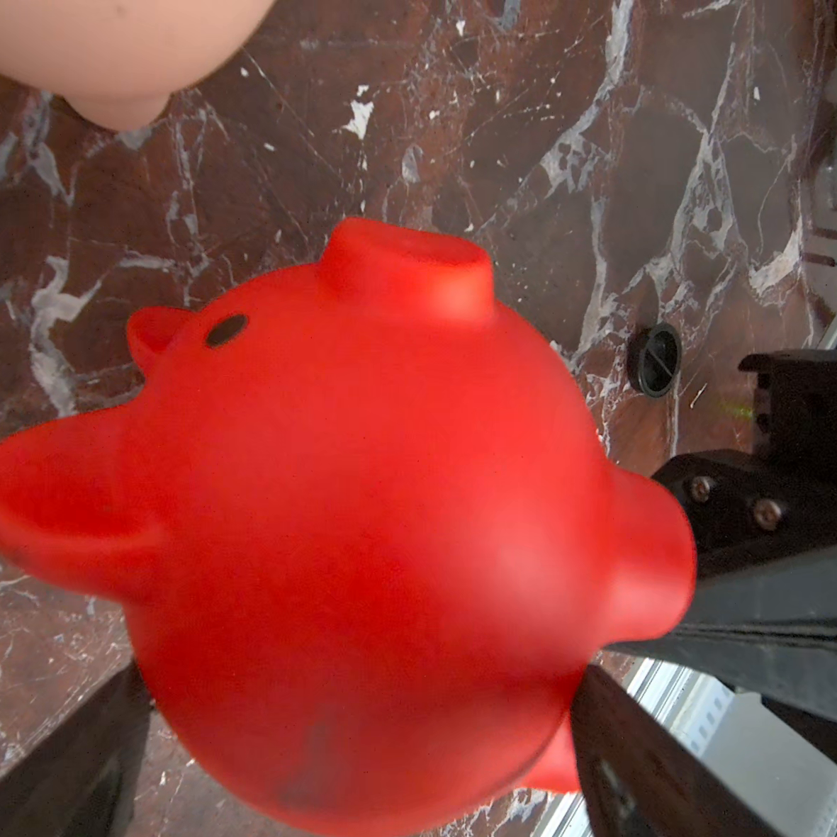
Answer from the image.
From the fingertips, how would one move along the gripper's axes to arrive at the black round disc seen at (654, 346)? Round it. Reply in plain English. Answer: About 15 centimeters to the right, 1 centimeter up and 17 centimeters forward.
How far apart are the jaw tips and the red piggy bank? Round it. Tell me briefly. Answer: 5 centimeters in a straight line.
